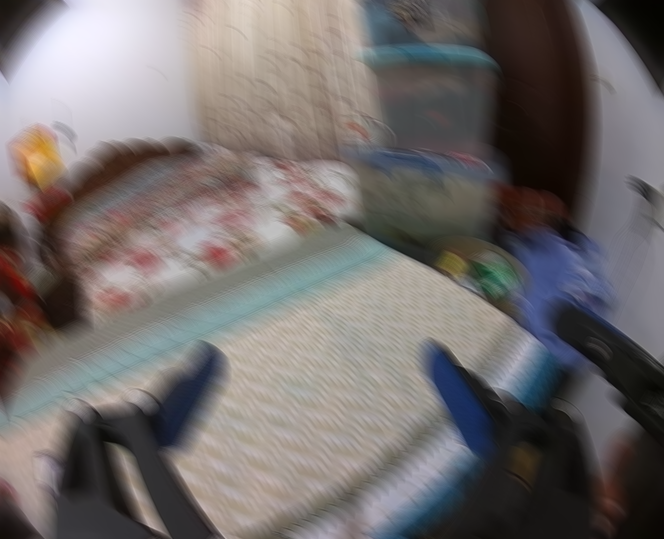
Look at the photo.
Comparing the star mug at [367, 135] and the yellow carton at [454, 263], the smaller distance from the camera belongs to the yellow carton.
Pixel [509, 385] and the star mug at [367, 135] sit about 669 mm from each other.
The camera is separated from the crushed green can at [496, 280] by 458 mm.
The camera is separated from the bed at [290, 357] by 326 mm.
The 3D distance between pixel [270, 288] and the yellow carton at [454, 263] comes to 357 mm.
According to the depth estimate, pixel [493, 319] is 330 mm from the camera.
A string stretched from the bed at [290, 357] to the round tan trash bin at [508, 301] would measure 418 mm.
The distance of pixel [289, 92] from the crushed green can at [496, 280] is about 1593 mm.
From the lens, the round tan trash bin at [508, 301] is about 404 mm away.
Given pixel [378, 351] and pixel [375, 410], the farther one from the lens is pixel [378, 351].
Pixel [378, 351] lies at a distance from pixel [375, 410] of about 87 mm.
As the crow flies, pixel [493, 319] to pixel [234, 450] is 397 mm.
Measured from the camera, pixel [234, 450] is 216 mm away.
